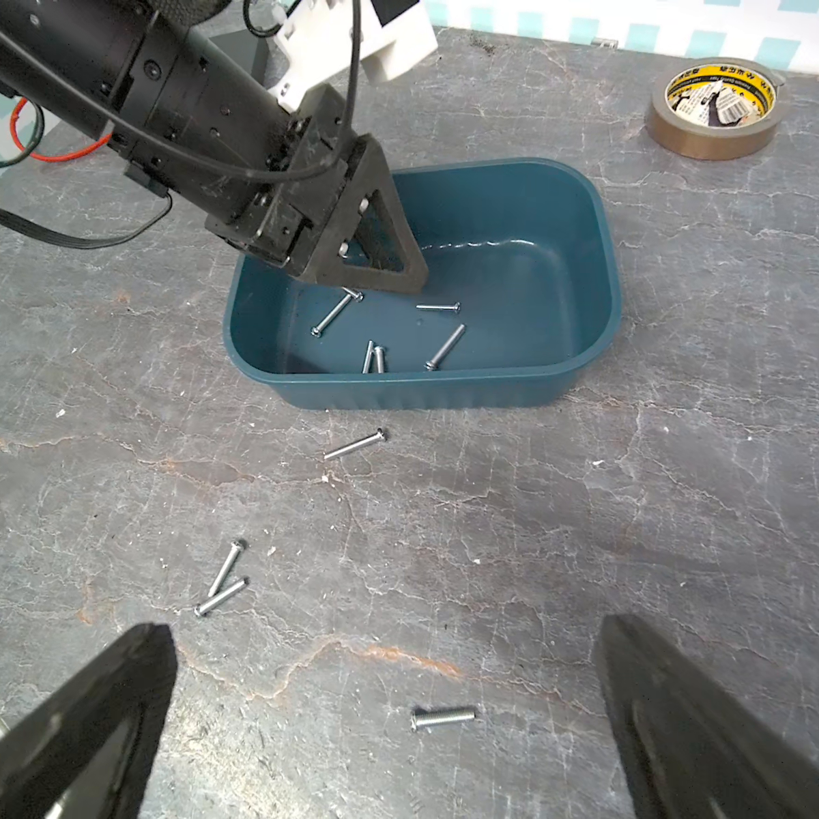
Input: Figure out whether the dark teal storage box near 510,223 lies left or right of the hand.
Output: right
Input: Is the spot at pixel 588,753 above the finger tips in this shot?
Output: nope
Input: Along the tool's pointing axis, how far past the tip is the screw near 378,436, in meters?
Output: 0.21 meters
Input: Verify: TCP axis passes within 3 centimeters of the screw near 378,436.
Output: nope
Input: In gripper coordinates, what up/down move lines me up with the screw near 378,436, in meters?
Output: down 0.08 meters
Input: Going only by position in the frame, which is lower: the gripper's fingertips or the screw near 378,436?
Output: the gripper's fingertips
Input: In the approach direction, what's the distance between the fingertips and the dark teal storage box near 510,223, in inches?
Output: 13 inches
